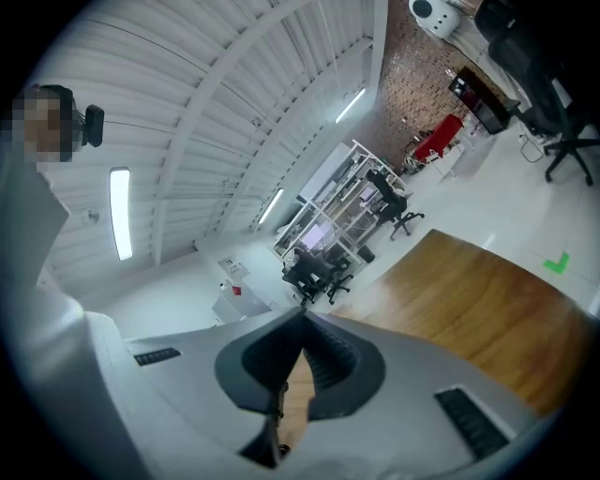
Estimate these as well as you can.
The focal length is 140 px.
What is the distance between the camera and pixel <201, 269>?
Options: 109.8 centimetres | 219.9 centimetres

219.9 centimetres

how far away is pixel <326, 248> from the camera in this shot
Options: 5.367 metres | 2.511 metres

2.511 metres

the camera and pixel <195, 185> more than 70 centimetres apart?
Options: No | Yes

Yes

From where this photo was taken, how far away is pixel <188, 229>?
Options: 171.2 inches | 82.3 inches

82.3 inches

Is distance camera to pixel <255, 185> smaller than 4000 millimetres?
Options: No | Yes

Yes

